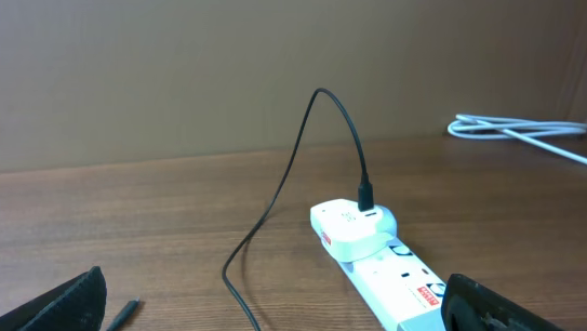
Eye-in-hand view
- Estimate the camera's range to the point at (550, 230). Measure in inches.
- 15.2 in
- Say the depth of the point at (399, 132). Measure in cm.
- 64.1 cm
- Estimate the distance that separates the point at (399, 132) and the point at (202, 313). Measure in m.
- 0.467 m
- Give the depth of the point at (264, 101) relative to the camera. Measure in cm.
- 59.8 cm
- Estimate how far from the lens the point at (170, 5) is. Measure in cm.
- 51.8 cm
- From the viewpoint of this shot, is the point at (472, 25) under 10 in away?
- no
